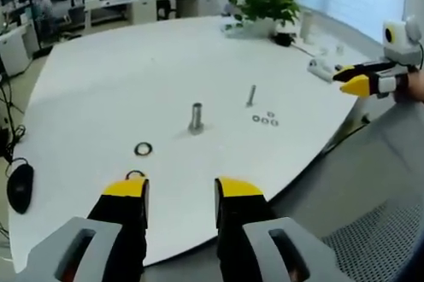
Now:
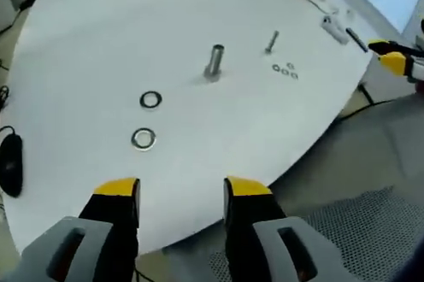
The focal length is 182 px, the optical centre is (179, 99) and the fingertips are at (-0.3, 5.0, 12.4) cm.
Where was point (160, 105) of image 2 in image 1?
[150, 153]
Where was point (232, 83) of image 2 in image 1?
[215, 134]
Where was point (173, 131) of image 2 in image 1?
[163, 175]
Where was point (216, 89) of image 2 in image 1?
[200, 140]
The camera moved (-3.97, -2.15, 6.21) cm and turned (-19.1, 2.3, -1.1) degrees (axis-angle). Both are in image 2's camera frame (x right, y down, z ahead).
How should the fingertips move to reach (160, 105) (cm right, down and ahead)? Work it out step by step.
Same point in image 1: (150, 153)
Lens distortion: small
With the camera's turn undone = (150, 153) rotated by (19.1, -2.3, 1.1) degrees = (143, 90)
Shift in x = 143 − 160 = -17 px
Pixels from centre = 143 − 179 = -36 px
Depth = (focal length × move right − pixels from centre × move ahead) ÷ shift = (182 × (-3.97) − (-36) × 6.21) ÷ (-17) = (-722.54 − (-223.56)) ÷ (-17) = -498.98 ÷ (-17) = 29.4 cm
Right of the camera = (x − centre x) × depth ÷ focal length = (160 − 179) × 29.4 ÷ 182 = -3.1 cm
Down from the camera = (y − centre y) × depth ÷ focal length = (105 − 99) × 29.4 ÷ 182 = 1.0 cm
Offset = (right, down, depth) − fingertips = (-3.1, 1.0, 29.4) − (-0.3, 5.0, 12.4) = (-2.8, -4.0, 17.0) cm
Between the fingers? no
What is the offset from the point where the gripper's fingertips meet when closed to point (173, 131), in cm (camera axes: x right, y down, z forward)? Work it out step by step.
Same point in image 1: (163, 175)
Lens distortion: too large to triangulate
Depth ≈ 26.3 cm
Right of the camera = (x − centre x) × depth ÷ focal length = (173 − 179) × 26.3 ÷ 182 = -0.9 cm
Down from the camera = (y − centre y) × depth ÷ focal length = (131 − 99) × 26.3 ÷ 182 = 4.6 cm
Offset = (right, down, depth) − fingertips = (-0.9, 4.6, 26.3) − (-0.3, 5.0, 12.4) = (-0.6, -0.4, 13.9) cm
Between the fingers? no
